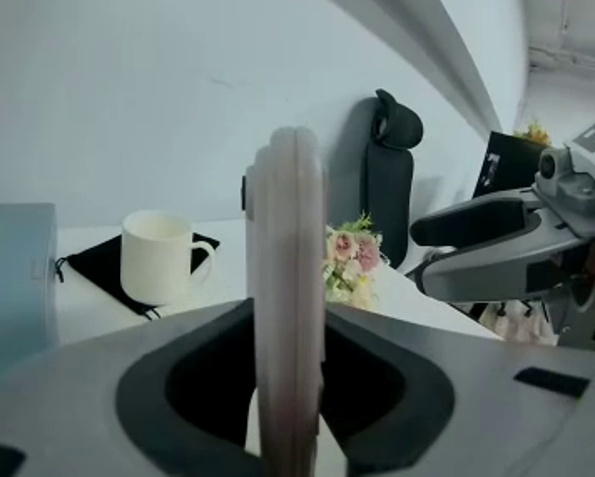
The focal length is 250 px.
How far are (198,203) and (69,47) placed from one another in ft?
1.25

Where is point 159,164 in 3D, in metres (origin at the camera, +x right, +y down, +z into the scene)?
(-0.263, -0.132, 0.424)

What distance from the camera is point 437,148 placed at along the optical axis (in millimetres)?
1270

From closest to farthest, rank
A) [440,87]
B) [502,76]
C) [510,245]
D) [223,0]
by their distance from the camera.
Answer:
1. [510,245]
2. [223,0]
3. [440,87]
4. [502,76]

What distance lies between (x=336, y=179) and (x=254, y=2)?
1.851 ft

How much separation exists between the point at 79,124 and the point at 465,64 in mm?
1446

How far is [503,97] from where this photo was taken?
5.023 feet

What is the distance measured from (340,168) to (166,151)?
0.54m

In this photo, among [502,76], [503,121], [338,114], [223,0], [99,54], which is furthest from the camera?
[503,121]

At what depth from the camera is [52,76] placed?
0.23 metres

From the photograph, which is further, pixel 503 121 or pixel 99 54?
pixel 503 121

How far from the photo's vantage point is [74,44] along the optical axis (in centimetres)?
22.5

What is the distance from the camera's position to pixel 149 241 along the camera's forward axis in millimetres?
243

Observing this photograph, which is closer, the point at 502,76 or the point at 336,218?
the point at 336,218

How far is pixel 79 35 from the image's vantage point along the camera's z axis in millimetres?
222

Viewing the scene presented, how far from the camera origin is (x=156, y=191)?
0.45 meters

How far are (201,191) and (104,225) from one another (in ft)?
0.68

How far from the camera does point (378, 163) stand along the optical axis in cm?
67.7

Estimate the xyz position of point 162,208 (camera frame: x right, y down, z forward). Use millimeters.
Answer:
(-273, -53, 471)

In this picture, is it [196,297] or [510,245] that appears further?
[196,297]

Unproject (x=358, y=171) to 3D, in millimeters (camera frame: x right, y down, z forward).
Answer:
(219, -231, 861)

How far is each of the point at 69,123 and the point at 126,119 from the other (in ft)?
0.32

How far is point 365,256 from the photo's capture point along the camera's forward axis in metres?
0.39
